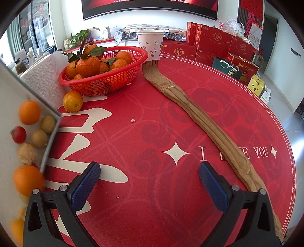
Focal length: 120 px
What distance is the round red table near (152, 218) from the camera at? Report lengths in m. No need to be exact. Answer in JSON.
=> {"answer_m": 0.08}
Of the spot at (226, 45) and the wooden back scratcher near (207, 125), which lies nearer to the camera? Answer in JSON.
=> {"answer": "wooden back scratcher near (207, 125)"}
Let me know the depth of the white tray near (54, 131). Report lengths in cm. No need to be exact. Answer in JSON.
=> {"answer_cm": 12}
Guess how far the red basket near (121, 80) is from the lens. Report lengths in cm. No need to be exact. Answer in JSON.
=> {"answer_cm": 16}
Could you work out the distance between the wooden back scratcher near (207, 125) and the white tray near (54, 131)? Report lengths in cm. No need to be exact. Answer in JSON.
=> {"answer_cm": 20}
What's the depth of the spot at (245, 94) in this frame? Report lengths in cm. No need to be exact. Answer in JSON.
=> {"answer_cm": 20}
